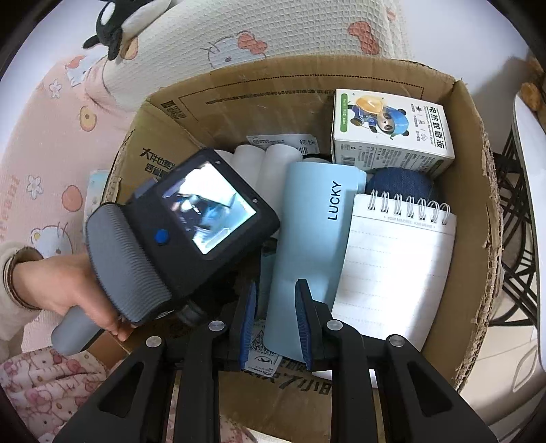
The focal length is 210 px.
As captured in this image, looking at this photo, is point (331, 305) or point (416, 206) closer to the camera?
point (416, 206)

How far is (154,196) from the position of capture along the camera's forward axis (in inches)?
4.86

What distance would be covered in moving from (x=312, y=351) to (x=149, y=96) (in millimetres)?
259

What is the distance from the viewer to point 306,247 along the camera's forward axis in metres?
0.141

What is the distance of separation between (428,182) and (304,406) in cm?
17.2

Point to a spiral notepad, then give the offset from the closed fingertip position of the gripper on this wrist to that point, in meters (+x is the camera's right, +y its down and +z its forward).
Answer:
(388, 269), offset (0.066, -0.013, -0.021)

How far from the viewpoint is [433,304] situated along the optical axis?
9.6 cm

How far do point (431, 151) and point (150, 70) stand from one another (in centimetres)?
43.2

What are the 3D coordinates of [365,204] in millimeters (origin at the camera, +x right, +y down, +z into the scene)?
(53, -15, 112)

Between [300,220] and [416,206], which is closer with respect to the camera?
[416,206]

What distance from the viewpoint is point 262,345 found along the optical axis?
6.53 inches

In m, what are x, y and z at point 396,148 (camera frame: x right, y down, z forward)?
(0.074, -0.050, 0.105)

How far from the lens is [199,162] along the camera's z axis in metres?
0.138

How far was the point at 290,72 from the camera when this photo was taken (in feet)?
0.404

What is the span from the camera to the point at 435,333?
0.090m

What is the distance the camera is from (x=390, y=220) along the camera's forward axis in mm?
107

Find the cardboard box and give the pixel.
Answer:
(474, 211)

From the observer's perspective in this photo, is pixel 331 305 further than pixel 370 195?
Yes

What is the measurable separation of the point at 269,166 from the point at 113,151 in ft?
1.583
